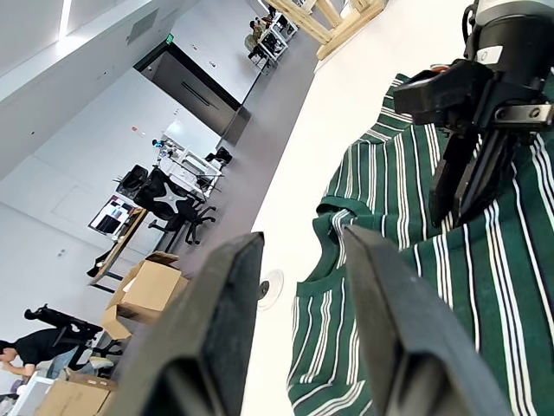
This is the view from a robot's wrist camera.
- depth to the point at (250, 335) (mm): 77
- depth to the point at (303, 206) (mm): 448
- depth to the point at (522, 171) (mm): 211
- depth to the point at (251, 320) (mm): 78
